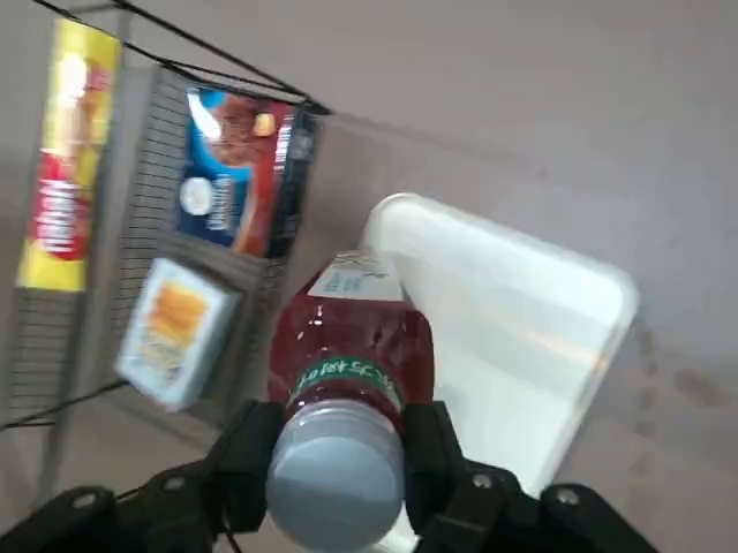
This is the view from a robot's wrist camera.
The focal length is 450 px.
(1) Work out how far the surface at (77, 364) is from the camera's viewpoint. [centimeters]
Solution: 62.0 cm.
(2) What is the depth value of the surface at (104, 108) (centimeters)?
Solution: 32.5 cm.
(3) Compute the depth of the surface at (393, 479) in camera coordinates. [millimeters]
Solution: 109 mm.
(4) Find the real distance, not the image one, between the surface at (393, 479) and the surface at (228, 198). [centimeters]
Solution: 40.6 cm.
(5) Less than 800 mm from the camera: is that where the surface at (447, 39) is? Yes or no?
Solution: Yes.
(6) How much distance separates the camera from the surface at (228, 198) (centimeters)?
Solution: 46.0 cm.
